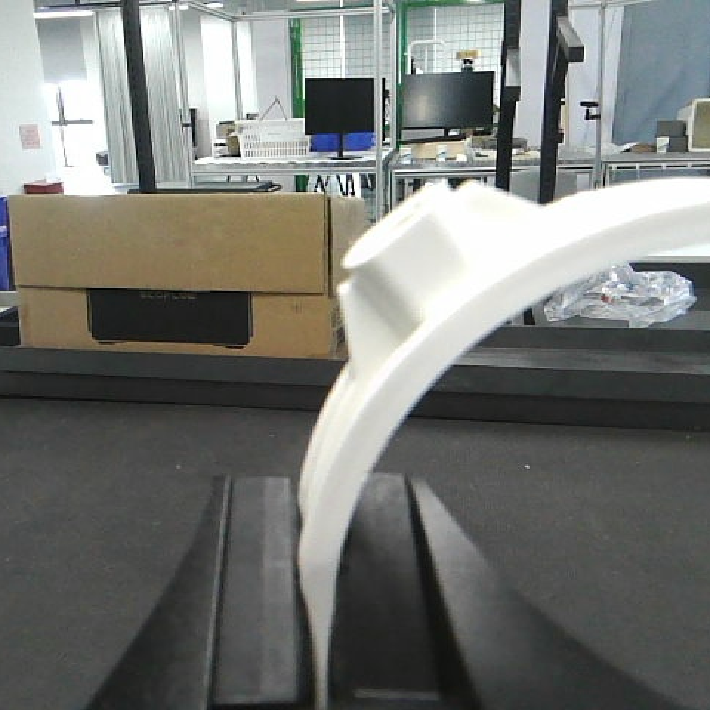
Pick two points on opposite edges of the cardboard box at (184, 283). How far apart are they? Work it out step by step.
True span ≈ 21.7 cm
Edges: (182, 351), (187, 194)
Span in pixels = √((187 - 182)² + (351 - 194)²) = 157 px
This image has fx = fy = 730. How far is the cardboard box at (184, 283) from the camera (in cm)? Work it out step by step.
Distance from the camera = focal length × true span / span in pixels = 730 × 21.7 / 157 = 100.9 cm
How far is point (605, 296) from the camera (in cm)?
154.7
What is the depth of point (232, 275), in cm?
98.0
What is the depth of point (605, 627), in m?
0.582
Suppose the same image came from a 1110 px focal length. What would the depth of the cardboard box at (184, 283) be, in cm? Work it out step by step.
Distance from the camera = focal length × true span / span in pixels = 1110 × 21.7 / 157 = 153.4 cm
